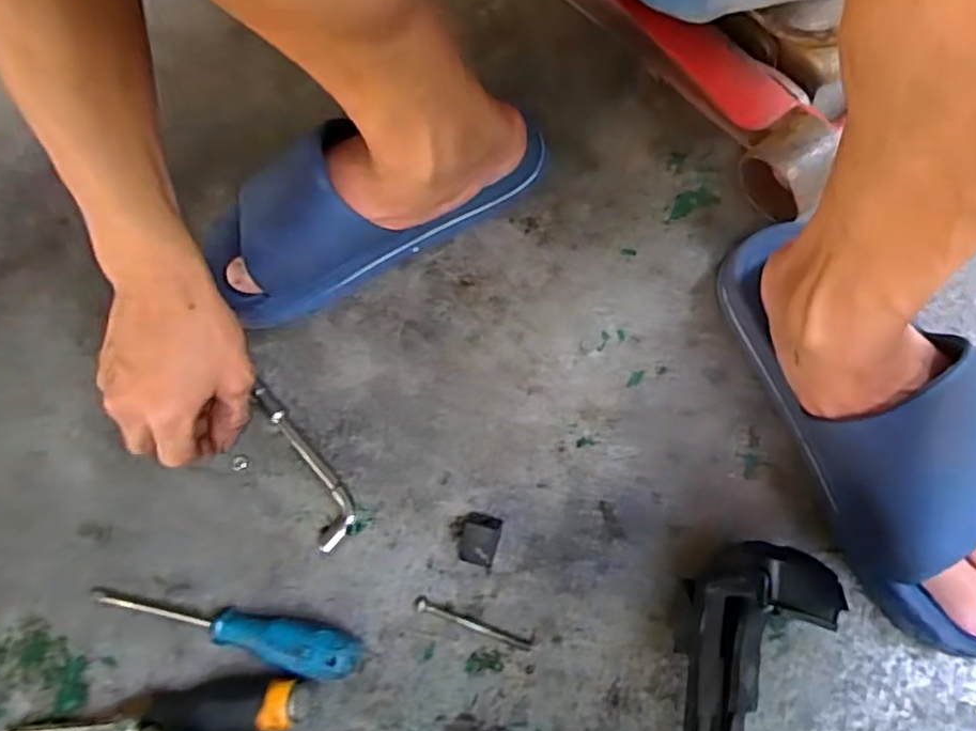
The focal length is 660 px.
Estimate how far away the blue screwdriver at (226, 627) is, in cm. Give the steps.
Edge pixels: (94, 588), (352, 673)
Physical size across the line of sight ~ 16.8 cm
Size in pixels = sqrt((352 - 94)**2 + (673 - 588)**2) = 272 px
Distance = focal length * physical size / size in pixels = 660 * 16.8 / 272 = 40.8 cm
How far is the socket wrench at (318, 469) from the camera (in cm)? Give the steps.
Edge pixels: (260, 378), (335, 547)
Physical size across the line of sight ~ 12.8 cm
Size in pixels = sqrt((335 - 260)**2 + (547 - 378)**2) = 185 px
Distance = focal length * physical size / size in pixels = 660 * 12.8 / 185 = 45.7 cm
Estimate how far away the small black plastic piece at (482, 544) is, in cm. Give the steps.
Edge pixels: (479, 512), (479, 567)
Physical size across the line of sight ~ 3.5 cm
Size in pixels = 567 - 512 = 55 px
Distance = focal length * physical size / size in pixels = 660 * 3.5 / 55 = 42.0 cm
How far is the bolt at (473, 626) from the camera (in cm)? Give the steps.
Edge pixels: (414, 600), (533, 646)
Physical size across the line of sight ~ 8.0 cm
Size in pixels = sqrt((533 - 414)**2 + (646 - 600)**2) = 128 px
Distance = focal length * physical size / size in pixels = 660 * 8.0 / 128 = 41.2 cm
